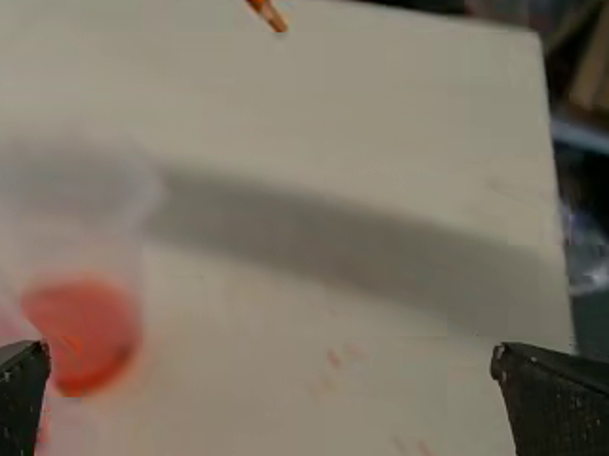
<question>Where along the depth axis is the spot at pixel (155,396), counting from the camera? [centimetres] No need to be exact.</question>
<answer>Approximately 31 centimetres.</answer>
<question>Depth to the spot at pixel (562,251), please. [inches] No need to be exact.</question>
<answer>About 17 inches from the camera.</answer>
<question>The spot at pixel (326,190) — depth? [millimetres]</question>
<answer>It's 445 millimetres away.</answer>
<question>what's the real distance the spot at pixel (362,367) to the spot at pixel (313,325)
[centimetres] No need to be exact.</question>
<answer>Roughly 3 centimetres.</answer>
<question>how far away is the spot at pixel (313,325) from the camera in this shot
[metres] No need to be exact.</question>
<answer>Approximately 0.36 metres.</answer>
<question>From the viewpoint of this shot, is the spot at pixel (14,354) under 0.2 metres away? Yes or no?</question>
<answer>yes</answer>
